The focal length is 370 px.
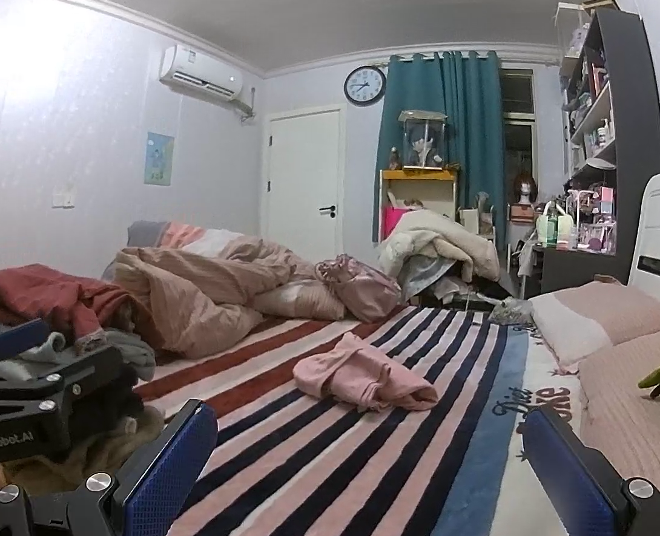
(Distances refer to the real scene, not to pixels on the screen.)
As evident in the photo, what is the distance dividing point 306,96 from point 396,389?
3.574 meters

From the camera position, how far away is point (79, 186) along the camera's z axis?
2.048m

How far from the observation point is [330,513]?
374mm

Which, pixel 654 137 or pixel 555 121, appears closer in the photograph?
pixel 654 137

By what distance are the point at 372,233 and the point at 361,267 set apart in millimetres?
2128

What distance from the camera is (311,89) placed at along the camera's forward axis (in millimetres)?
3552

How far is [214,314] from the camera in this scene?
932mm

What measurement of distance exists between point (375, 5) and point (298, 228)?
2.237 m

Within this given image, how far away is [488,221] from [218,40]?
292.9cm

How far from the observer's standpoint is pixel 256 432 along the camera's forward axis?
1.854 feet

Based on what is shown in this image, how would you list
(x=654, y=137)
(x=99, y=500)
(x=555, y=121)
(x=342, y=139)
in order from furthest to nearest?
1. (x=342, y=139)
2. (x=555, y=121)
3. (x=654, y=137)
4. (x=99, y=500)

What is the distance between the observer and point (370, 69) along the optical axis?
10.747 ft

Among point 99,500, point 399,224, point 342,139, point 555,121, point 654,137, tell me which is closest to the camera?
point 99,500

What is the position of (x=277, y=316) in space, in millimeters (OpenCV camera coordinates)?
(-187, 166, 1291)

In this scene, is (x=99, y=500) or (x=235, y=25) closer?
(x=99, y=500)

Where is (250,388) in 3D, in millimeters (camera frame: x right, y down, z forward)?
(-169, 247, 736)

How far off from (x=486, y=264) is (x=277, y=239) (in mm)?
2370

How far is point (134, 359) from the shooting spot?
0.470 metres

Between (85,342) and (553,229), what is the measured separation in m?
1.669

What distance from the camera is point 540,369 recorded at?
791 millimetres

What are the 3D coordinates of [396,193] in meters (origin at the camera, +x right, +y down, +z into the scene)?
(0.560, -0.637, 3.102)

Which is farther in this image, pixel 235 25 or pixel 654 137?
pixel 235 25

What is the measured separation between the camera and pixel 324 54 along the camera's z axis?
3332 millimetres
